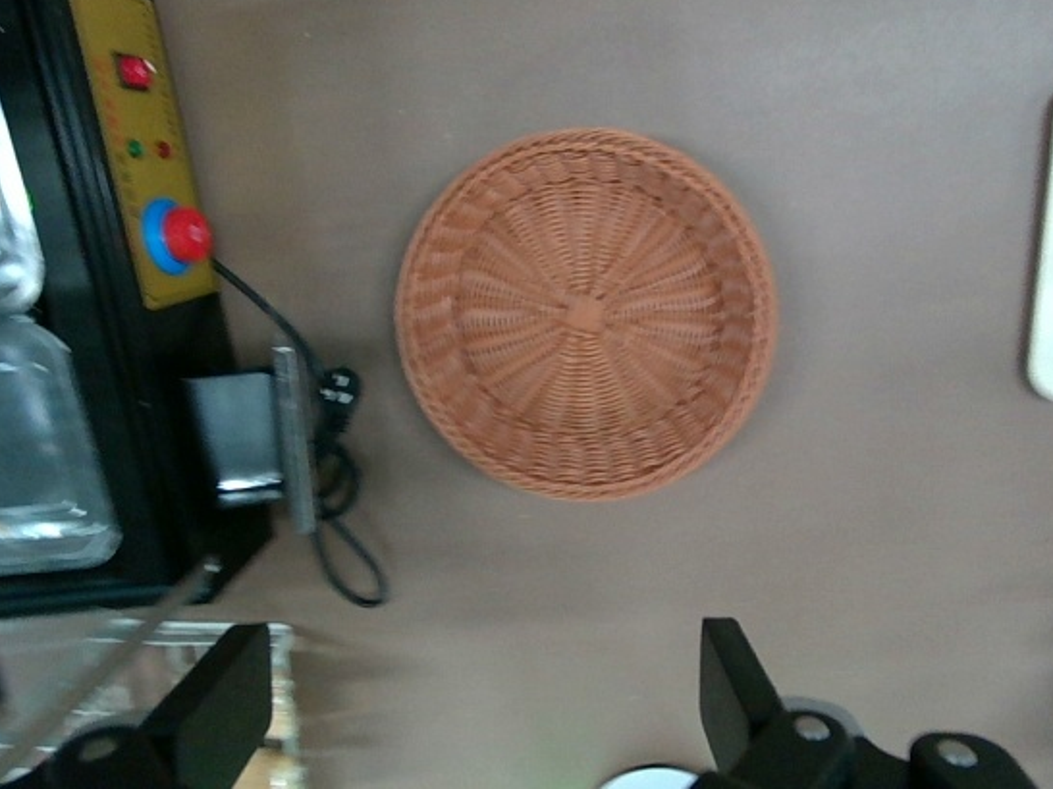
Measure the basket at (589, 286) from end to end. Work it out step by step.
Actual size ≈ 29.3 cm
Edges: (396, 314), (776, 314)
Size in the image = 776 − 396 = 380 px
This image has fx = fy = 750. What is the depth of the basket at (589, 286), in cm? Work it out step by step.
Depth = focal length × actual size / size in the image = 750 × 29.3 / 380 = 57.8 cm
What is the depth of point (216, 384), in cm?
58.2
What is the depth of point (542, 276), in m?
0.613
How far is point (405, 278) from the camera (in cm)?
58.1
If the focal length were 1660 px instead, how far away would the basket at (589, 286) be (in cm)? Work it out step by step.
Depth = focal length × actual size / size in the image = 1660 × 29.3 / 380 = 128.0 cm
